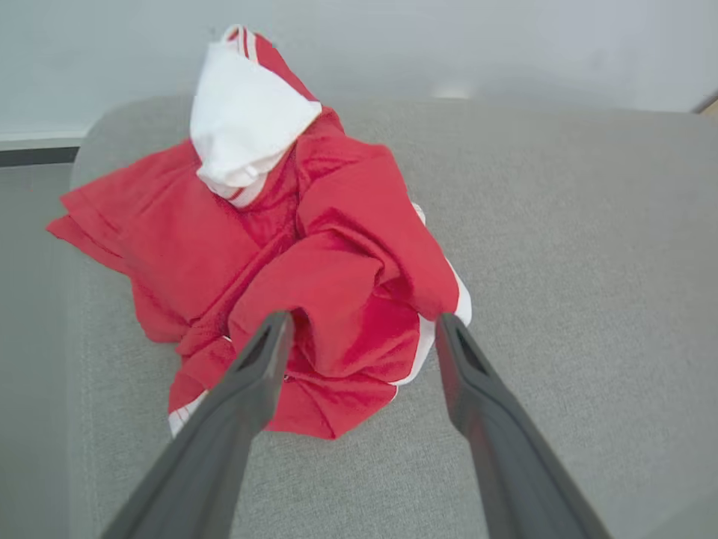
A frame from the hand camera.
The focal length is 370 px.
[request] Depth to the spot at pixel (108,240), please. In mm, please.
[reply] 232mm.
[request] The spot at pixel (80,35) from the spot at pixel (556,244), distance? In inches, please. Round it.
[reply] 25in.
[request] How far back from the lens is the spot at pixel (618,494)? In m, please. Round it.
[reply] 0.25m.
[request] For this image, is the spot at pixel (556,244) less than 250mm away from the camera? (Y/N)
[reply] N.
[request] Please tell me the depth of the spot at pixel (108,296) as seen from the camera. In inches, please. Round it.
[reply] 10in.
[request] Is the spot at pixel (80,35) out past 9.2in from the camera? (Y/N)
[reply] Y.
